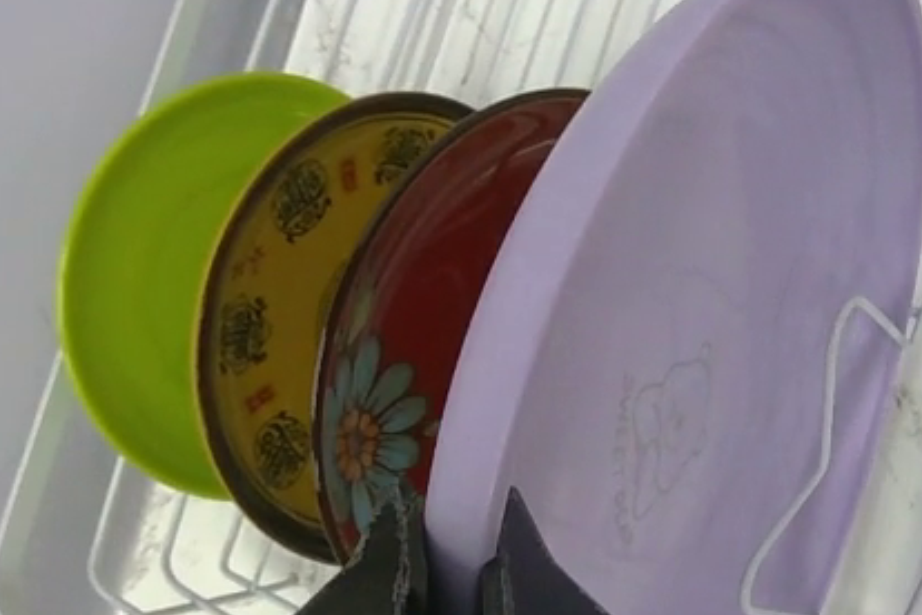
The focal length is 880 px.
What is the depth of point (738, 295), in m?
0.19
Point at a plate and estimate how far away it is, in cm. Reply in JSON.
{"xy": [157, 201], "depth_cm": 27.8}
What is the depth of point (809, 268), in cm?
21.1
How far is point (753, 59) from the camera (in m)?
0.16
